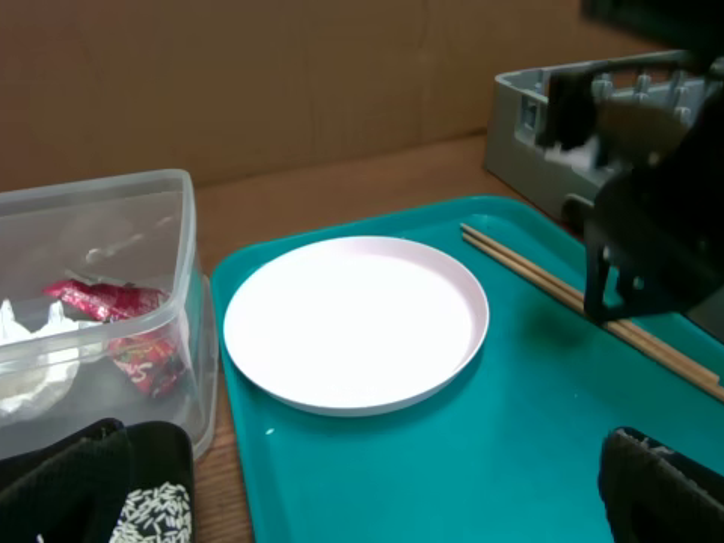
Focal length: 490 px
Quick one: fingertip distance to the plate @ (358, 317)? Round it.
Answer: The fingertips are 0.27m from the plate @ (358, 317).
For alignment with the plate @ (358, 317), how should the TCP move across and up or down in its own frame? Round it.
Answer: It's 0.01m to the left and 0.12m down.
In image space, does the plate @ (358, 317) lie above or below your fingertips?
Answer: In the image, the plate @ (358, 317) is above the fingertips.
